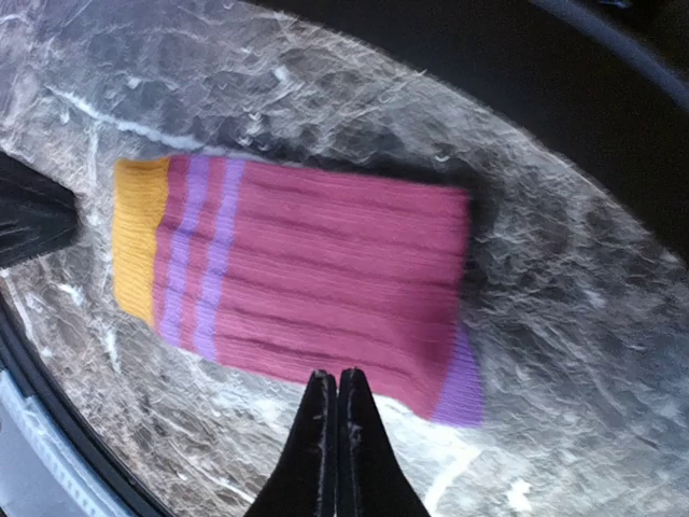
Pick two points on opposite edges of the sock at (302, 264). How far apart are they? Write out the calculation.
True size ≈ 8.0 cm
Opposite edges: (288, 379), (314, 169)
Apparent size = √((314 − 288)² + (379 − 169)²) = 212 px
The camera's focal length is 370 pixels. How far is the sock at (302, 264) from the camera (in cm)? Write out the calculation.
Depth = focal length × true size / apparent size = 370 × 8.0 / 212 = 14.0 cm
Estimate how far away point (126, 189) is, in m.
0.148
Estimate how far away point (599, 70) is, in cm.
10.4
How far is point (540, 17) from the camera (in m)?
0.108
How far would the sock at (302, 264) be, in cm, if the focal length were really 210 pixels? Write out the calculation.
Depth = focal length × true size / apparent size = 210 × 8.0 / 212 = 7.9 cm
